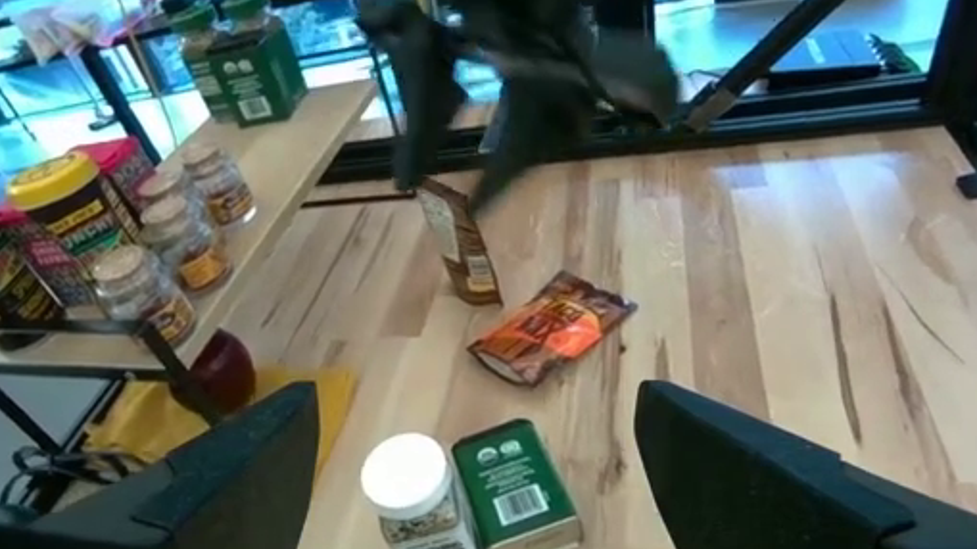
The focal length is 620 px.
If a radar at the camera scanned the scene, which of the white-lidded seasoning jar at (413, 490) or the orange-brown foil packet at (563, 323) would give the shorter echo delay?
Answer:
the white-lidded seasoning jar
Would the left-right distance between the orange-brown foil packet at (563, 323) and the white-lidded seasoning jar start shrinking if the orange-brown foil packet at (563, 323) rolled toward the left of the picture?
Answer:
yes
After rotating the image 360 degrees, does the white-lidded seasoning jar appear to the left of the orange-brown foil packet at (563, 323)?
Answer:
yes
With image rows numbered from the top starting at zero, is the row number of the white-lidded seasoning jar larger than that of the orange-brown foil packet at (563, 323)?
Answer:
yes
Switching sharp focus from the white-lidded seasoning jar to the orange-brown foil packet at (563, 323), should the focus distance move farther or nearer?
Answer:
farther
